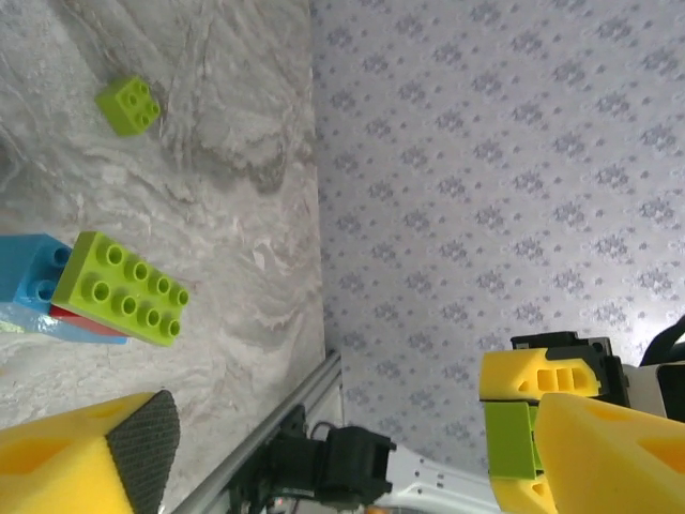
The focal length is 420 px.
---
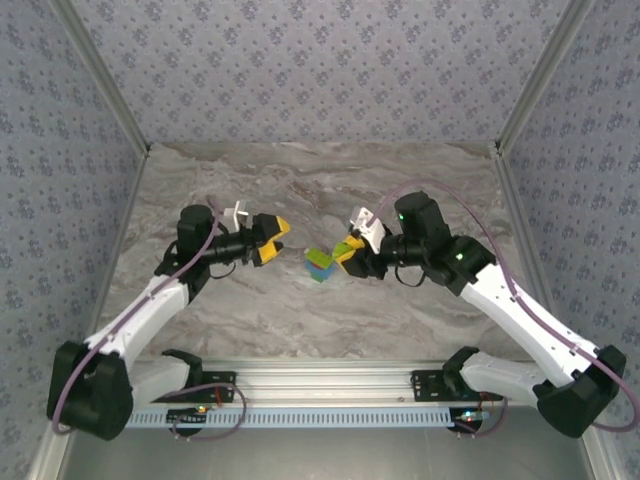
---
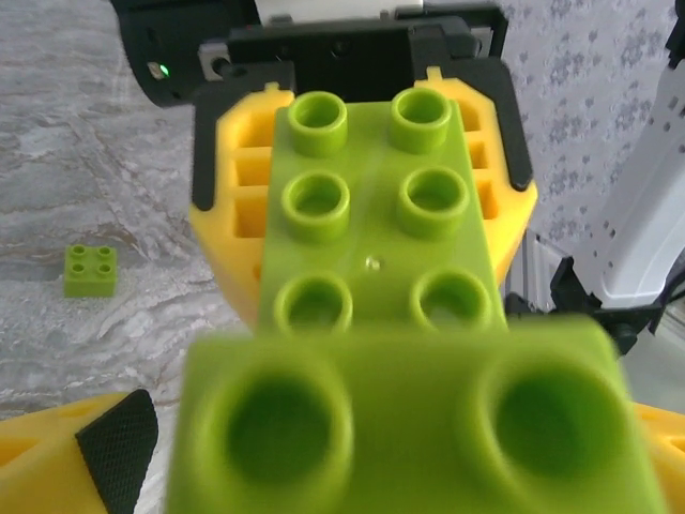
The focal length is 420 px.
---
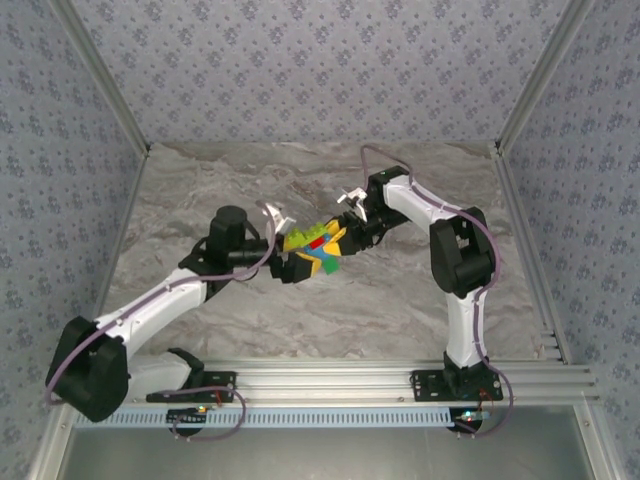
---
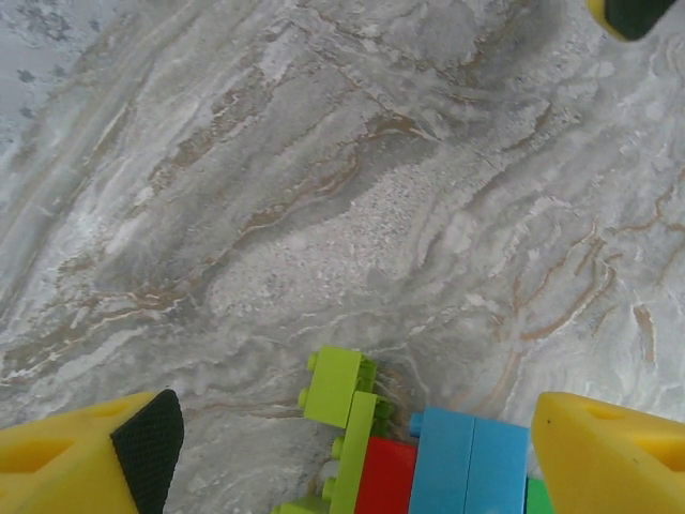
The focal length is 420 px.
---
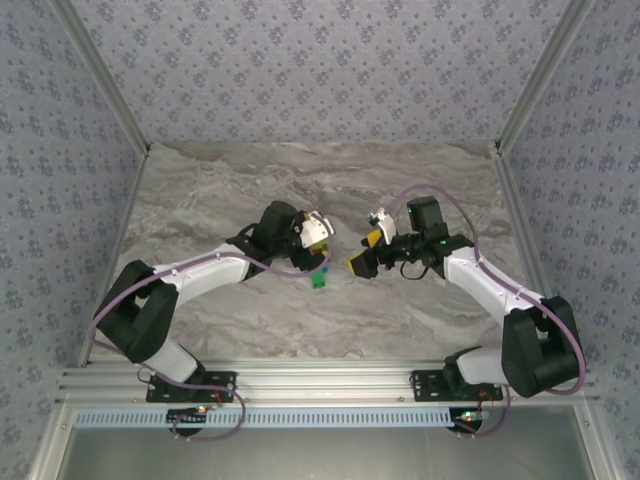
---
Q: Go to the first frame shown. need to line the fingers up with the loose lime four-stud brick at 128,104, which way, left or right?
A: left
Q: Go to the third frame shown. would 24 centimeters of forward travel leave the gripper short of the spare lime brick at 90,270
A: No.
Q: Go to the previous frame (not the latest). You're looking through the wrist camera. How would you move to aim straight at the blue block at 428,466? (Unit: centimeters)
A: right 2.8 / down 6.3
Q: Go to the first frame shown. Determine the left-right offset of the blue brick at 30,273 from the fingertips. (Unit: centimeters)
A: left 13.3
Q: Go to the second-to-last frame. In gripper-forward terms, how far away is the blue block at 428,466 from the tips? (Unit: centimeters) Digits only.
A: 3.7
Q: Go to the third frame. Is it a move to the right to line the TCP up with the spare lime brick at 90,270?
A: No.
